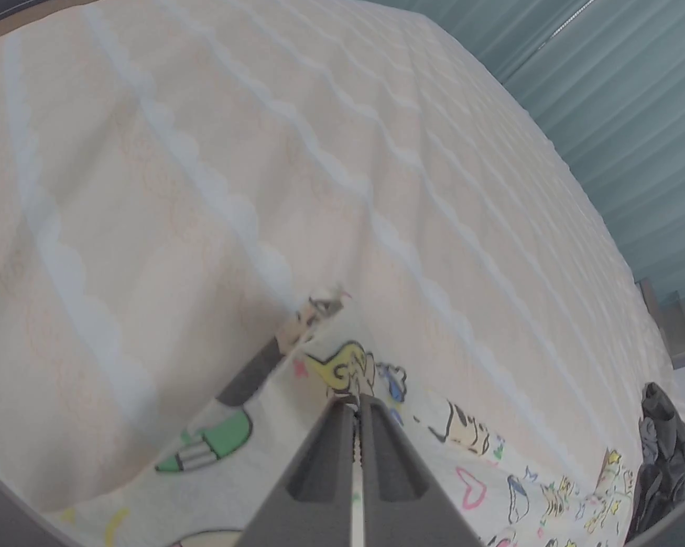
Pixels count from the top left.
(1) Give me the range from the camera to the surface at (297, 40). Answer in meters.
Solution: about 0.220 m
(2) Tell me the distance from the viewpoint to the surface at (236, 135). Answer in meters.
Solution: about 0.144 m
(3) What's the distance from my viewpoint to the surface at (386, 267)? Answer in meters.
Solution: about 0.156 m
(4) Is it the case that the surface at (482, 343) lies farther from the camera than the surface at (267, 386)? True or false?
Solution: true
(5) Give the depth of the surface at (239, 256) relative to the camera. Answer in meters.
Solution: about 0.120 m
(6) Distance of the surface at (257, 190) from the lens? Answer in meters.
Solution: about 0.136 m
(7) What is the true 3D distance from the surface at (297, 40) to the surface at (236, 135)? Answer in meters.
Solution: about 0.176 m
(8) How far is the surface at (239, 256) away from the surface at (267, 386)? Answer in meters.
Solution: about 0.058 m
